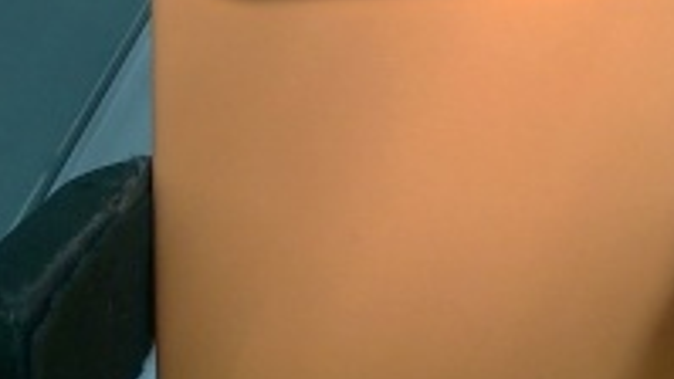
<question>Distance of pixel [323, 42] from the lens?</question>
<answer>Its depth is about 3.6 in.</answer>
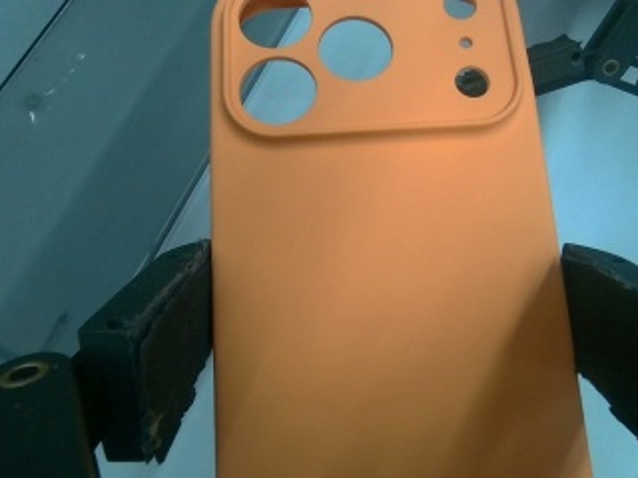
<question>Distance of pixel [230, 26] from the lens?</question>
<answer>Its depth is about 3.8 in.</answer>
